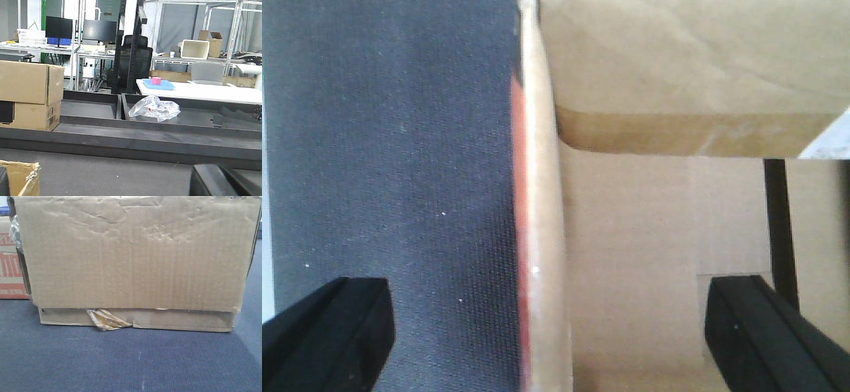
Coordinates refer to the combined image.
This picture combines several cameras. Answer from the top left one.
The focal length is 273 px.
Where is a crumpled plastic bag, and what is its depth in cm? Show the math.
Location: (155, 108)
Opposite edges: (134, 104), (179, 112)
Apparent span = sqrt((179 - 134)^2 + (112 - 104)^2) = 46 px
Physical span ≈ 28.1 cm
Depth = focal length * physical span / apparent span = 273 * 28.1 / 46 = 166.8 cm
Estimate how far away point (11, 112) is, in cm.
94.3
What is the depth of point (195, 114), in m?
1.74
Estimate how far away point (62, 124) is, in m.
1.16
